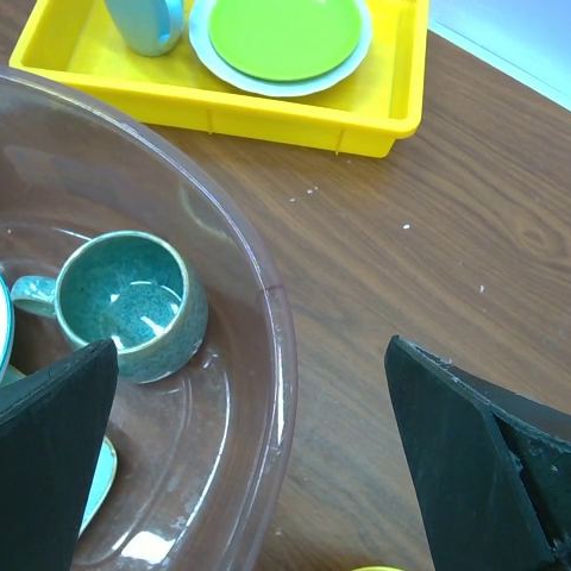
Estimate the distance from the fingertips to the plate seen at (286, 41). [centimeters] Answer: roughly 40.9 cm
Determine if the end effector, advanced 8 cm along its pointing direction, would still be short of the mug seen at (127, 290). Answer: yes
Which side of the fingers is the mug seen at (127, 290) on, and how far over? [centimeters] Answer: 10.6 cm to the left
